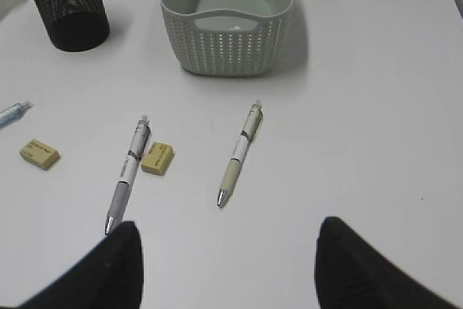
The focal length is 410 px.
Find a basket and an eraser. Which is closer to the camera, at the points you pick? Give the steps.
Basket: pixel (227, 24), depth: about 46.5 cm
Eraser: pixel (36, 151), depth: about 41.7 cm
Depths: 41.7 < 46.5
Closer to the camera: eraser
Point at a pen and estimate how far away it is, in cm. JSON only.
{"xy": [255, 117], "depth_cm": 44.9}
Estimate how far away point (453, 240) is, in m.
0.372
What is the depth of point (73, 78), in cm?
49.8
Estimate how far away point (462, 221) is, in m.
0.384
